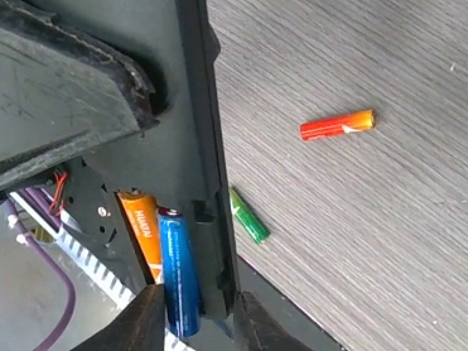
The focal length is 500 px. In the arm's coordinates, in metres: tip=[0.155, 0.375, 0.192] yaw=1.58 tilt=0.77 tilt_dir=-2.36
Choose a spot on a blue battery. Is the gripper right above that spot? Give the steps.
Blue battery: at (182, 288)
Going straight down, the gripper lands at: (198, 298)
Error right in the image ≈ 0.002 m
Error up in the image ≈ 0.008 m
Image right, in the arm's axes = (cos(yaw), sin(yaw)) = (cos(1.58), sin(1.58)) = (-0.009, 1.000)
Image up, in the arm's axes = (-sin(yaw), cos(yaw)) = (-1.000, -0.009)
Move = error right × image right + error up × image up = 0.002 × (-0.009, 1.000) + 0.008 × (-1.000, -0.009) = (-0.008, 0.002) m
New position = tip + move = (0.155, 0.375) + (-0.008, 0.002) = (0.147, 0.377) m
Distance to move = √((-0.008)² + 0.002²) = 0.008 m
Lined up (within 0.02 m)? 0.008 < 0.02, so yes
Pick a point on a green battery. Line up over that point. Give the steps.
Green battery: at (244, 214)
Going straight down, the gripper lands at: (198, 298)
Error right in the image ≈ -0.079 m (measured parallel to the ground, though from here the point appears right of the landing spot)
Error up in the image ≈ -0.030 m (measured parallel to the ground, though from here the point appears above the landing spot)
Image right, in the arm's axes = (cos(yaw), sin(yaw)) = (cos(1.58), sin(1.58)) = (-0.009, 1.000)
Image up, in the arm's axes = (-sin(yaw), cos(yaw)) = (-1.000, -0.009)
Move = error right × image right + error up × image up = -0.079 × (-0.009, 1.000) + (-0.030) × (-1.000, -0.009) = (0.031, -0.079) m
New position = tip + move = (0.155, 0.375) + (0.031, -0.079) = (0.186, 0.296) m
Distance to move = √(0.031² + (-0.079)²) = 0.085 m
Lined up to begin with (within 0.02 m)? 0.085 ≥ 0.02, so no
